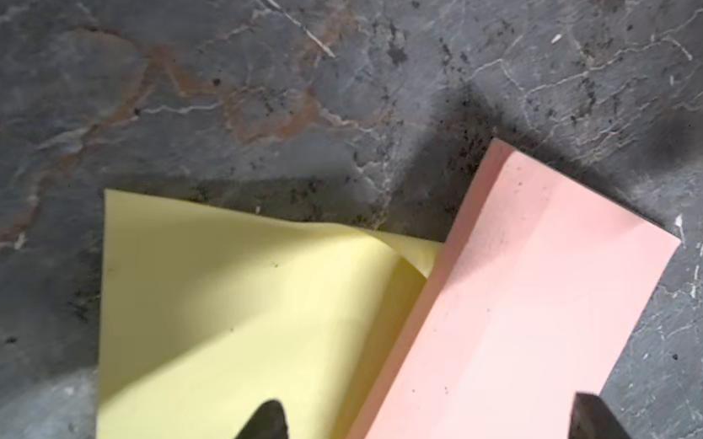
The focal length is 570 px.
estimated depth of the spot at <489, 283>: 120 millimeters
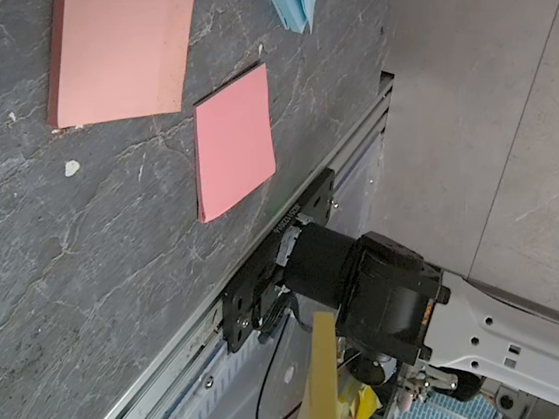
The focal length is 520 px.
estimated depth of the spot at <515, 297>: 760 millimeters
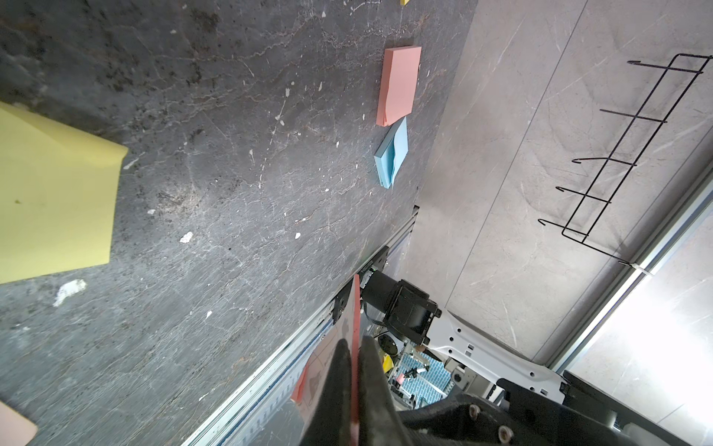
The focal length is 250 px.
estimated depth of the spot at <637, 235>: 502 millimeters
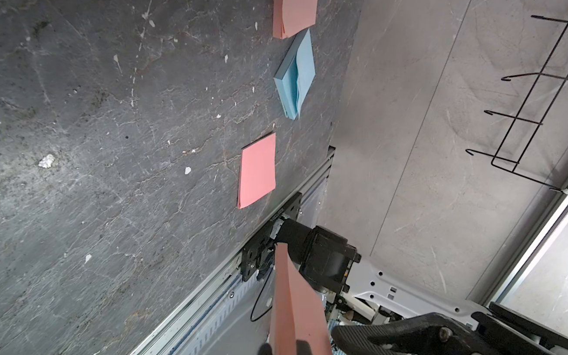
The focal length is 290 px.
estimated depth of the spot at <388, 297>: 403 millimeters
